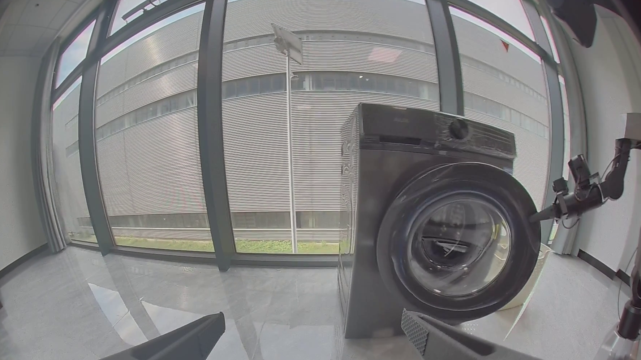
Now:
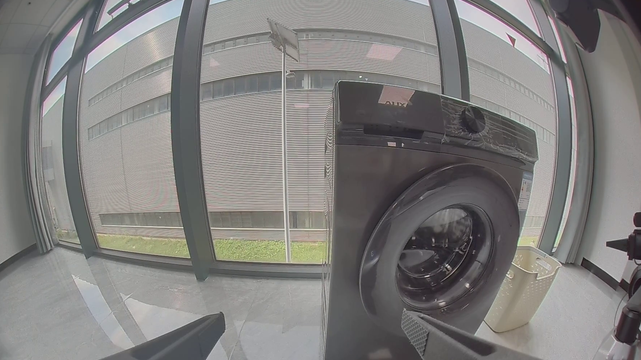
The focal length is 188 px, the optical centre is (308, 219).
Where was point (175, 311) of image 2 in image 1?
[201, 298]
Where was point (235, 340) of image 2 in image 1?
[262, 320]
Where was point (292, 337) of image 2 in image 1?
[313, 316]
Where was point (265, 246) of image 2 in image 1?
[282, 238]
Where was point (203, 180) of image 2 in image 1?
[226, 178]
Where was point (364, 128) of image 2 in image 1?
[379, 137]
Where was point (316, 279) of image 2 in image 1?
[332, 267]
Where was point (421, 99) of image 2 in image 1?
[420, 115]
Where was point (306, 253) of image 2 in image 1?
[320, 244]
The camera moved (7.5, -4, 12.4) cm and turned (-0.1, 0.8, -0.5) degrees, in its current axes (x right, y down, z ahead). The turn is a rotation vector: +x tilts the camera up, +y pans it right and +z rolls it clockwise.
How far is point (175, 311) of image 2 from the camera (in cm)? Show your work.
Same point in image 1: (201, 298)
Lens distortion: too large to triangulate
Depth by eye ~ 77.6 cm
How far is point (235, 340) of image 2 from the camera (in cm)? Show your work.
Same point in image 1: (262, 320)
Lens distortion: too large to triangulate
Depth by eye ~ 66.8 cm
